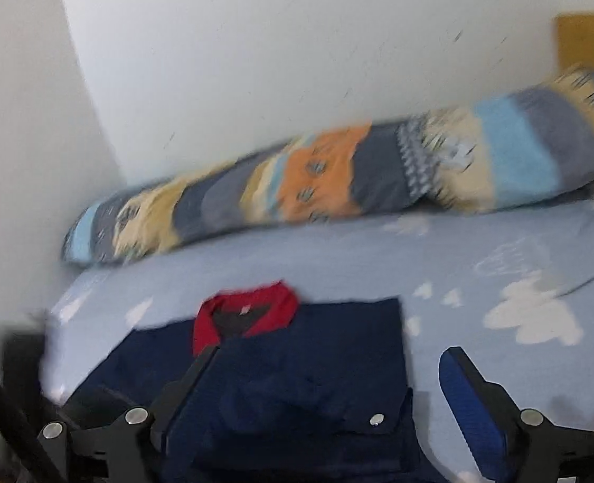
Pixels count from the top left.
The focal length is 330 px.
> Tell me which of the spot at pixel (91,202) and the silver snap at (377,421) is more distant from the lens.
the spot at pixel (91,202)
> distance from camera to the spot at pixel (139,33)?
101.4cm
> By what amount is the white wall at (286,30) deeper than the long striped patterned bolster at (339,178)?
31.0cm
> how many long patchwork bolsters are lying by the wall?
there is one long patchwork bolster.
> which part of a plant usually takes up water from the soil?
the roots
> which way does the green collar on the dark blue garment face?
the collar is red, not green
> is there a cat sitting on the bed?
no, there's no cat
